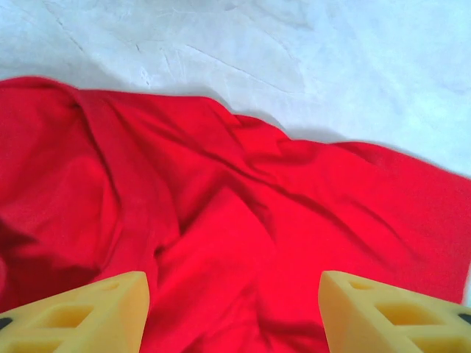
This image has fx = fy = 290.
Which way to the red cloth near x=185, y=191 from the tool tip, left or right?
Left
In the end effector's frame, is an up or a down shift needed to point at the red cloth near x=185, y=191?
Down
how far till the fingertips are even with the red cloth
138 mm
